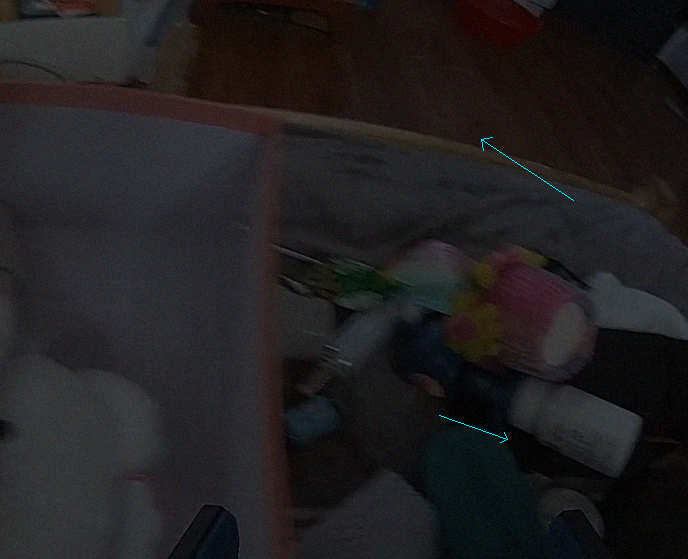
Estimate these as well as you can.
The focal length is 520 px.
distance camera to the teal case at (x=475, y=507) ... 29.2 cm
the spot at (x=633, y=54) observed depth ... 251.8 cm
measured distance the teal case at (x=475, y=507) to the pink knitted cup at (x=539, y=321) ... 12.2 cm
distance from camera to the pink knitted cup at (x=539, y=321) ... 29.4 cm
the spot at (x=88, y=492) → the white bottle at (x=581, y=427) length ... 27.4 cm
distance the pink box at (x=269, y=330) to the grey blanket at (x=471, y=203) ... 32.1 cm
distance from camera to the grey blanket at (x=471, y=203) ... 48.8 cm
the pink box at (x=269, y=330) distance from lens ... 22.4 cm
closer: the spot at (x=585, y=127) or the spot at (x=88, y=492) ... The spot at (x=88, y=492)
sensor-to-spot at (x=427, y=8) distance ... 181.5 cm
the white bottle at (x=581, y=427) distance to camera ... 28.6 cm
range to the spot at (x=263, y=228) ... 25.2 cm
